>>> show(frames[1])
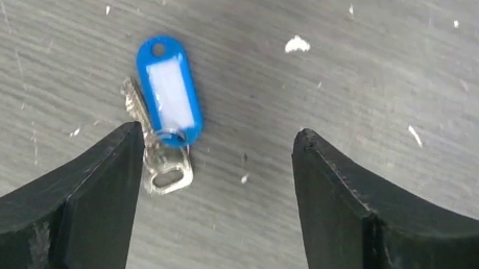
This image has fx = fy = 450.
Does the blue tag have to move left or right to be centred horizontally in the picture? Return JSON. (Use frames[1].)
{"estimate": "right"}

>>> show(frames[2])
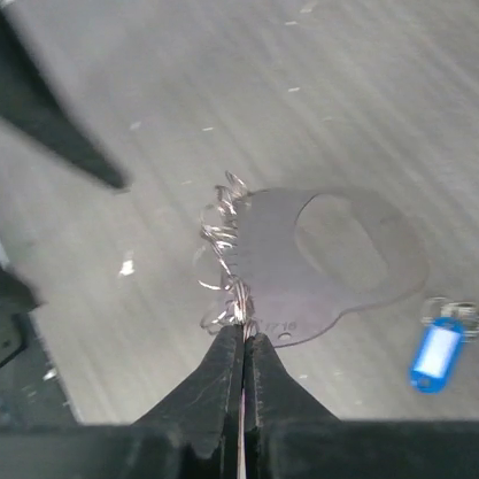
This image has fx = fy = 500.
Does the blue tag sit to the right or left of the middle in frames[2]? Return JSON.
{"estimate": "right"}

